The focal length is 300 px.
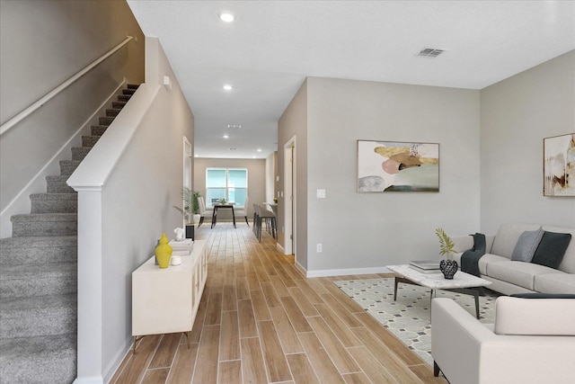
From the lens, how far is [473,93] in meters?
4.75

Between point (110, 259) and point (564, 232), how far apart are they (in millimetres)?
4370

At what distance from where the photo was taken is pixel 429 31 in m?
3.06

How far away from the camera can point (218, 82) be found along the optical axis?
4422 mm

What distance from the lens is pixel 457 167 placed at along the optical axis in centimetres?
469

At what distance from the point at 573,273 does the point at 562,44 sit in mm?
2503

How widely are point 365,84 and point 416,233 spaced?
2389 millimetres

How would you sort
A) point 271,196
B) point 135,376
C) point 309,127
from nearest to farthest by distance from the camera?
point 135,376 → point 309,127 → point 271,196

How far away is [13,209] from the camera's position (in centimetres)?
252

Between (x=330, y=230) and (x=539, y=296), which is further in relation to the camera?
(x=330, y=230)

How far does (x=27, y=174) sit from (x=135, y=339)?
1.87 meters

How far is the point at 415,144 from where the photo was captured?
14.8 ft

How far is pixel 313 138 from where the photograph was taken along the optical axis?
4.22 meters

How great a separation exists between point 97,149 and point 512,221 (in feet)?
16.3

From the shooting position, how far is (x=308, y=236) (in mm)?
4188

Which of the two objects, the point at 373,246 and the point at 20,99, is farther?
the point at 373,246

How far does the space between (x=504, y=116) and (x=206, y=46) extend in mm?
4241

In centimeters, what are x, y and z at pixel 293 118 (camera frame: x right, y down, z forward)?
(10, -129, 515)

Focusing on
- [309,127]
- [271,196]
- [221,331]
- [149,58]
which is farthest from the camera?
[271,196]

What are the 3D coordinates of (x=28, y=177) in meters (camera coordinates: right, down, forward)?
(-2.40, -0.13, 2.73)

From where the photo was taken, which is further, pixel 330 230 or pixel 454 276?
pixel 330 230

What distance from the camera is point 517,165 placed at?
4.11 meters

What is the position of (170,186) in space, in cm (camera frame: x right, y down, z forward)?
(-150, -7, 376)
